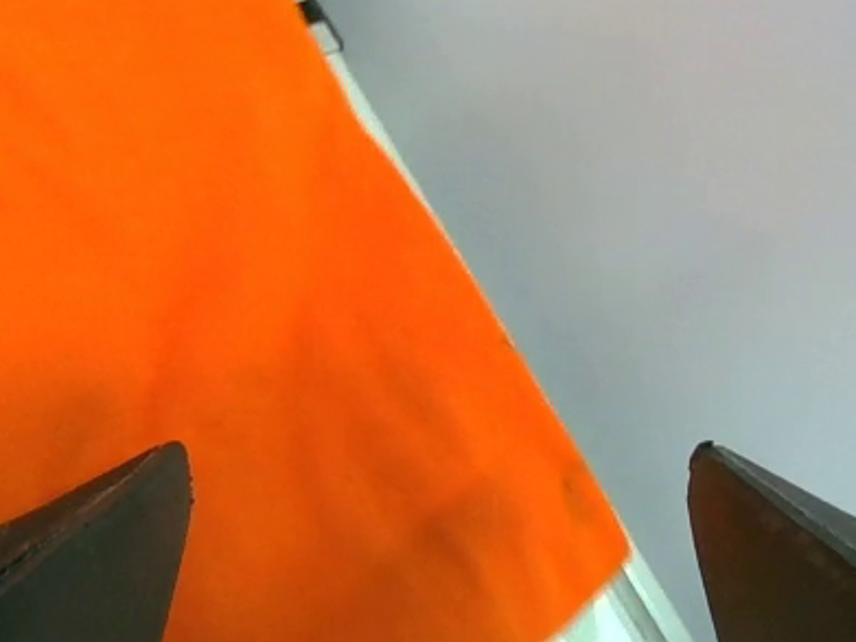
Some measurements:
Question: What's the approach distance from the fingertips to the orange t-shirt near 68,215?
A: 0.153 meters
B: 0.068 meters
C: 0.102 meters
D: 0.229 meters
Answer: B

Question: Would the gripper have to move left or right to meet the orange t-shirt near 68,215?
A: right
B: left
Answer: B

